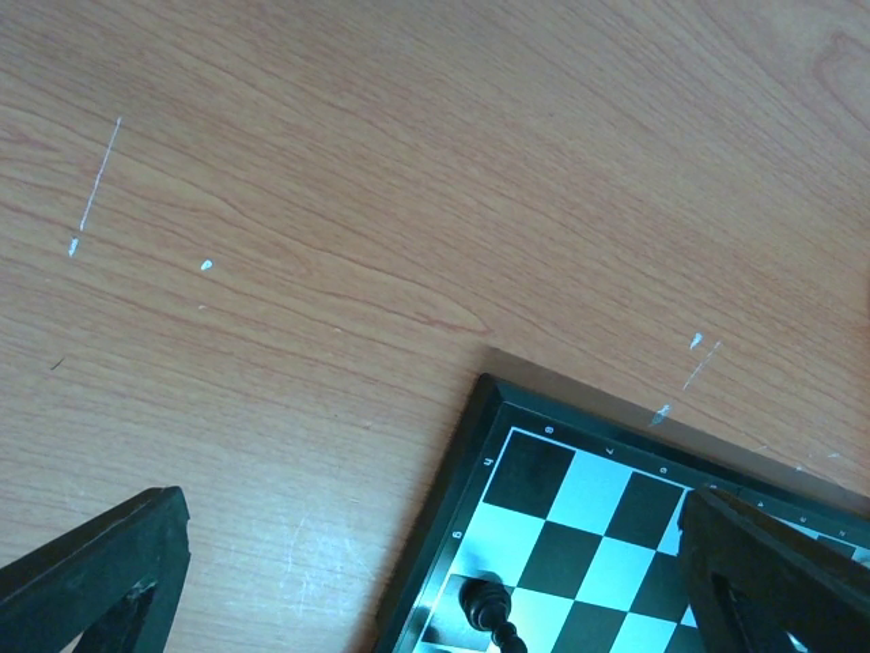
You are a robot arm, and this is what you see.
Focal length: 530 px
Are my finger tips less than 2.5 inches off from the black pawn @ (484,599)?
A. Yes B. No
B
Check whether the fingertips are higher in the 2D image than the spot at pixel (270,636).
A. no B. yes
B
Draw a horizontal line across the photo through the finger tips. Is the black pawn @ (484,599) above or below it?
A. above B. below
B
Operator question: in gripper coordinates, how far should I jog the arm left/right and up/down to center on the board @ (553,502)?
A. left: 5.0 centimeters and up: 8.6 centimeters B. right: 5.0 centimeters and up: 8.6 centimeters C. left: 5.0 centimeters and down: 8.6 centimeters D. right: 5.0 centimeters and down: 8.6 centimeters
D
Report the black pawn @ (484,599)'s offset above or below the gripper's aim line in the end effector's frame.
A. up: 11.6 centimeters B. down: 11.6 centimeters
B
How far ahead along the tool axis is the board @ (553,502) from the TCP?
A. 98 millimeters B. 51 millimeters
A
